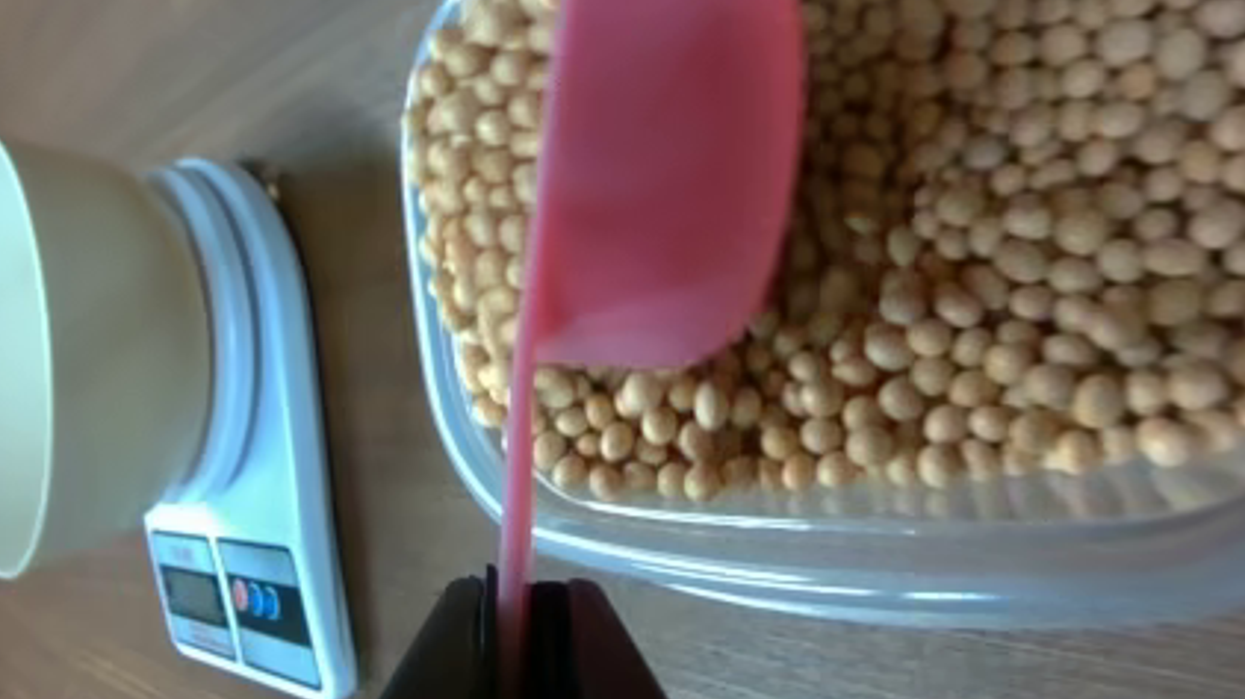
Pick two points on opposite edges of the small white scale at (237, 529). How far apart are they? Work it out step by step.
Actual size ≈ 21.4 cm
Edges: (194, 161), (261, 682)
Size in pixels = √((261 - 194)² + (682 - 161)²) = 525 px
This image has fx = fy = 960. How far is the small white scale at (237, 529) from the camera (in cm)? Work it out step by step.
Depth = focal length · actual size / size in pixels = 960 · 21.4 / 525 = 39.1 cm
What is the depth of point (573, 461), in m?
0.17
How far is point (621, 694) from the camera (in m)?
0.07
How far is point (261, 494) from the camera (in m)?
0.36
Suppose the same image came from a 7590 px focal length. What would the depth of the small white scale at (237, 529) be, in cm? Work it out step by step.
Depth = focal length · actual size / size in pixels = 7590 · 21.4 / 525 = 309.4 cm
